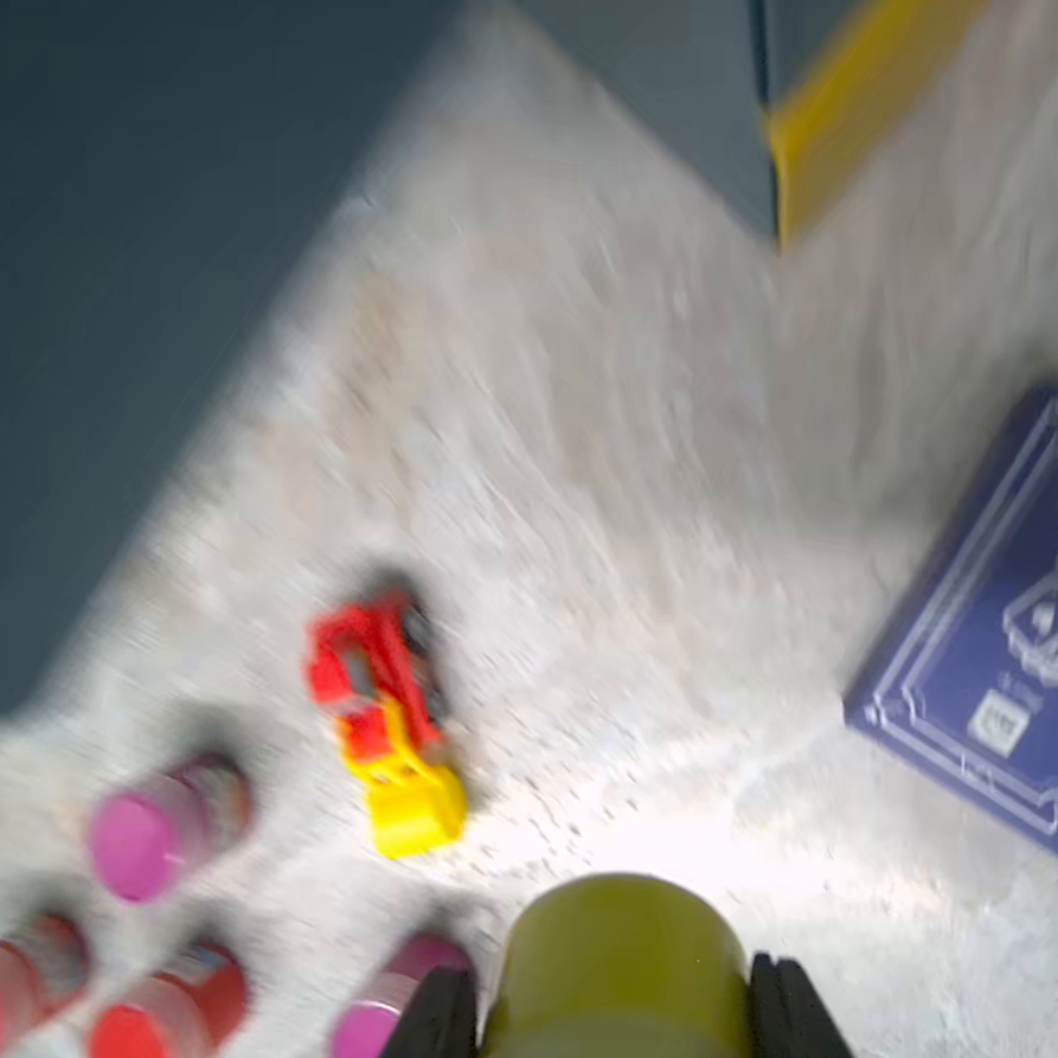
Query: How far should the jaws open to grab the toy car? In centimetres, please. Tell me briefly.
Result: A grasp on the toy car requires a jaw opening of about 2.9 centimetres.
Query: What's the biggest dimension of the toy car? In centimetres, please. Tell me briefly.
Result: The longest measurement of the toy car is around 6.8 centimetres.
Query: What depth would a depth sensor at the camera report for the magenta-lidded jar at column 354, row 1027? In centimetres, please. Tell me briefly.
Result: In camera coordinates, the magenta-lidded jar at column 354, row 1027 has a depth of 21.5 centimetres.
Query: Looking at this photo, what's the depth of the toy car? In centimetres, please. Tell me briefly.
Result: The toy car appears at a camera distance of 21.7 centimetres.
